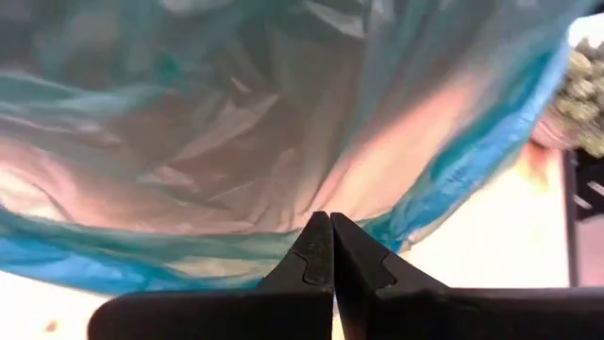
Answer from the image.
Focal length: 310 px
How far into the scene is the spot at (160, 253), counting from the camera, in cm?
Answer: 22.1
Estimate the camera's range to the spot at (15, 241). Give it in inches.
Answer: 7.4
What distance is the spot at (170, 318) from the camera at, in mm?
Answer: 35
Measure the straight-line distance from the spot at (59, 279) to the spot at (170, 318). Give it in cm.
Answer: 22.2
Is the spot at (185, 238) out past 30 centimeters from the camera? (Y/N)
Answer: N
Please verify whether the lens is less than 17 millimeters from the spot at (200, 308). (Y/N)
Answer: N
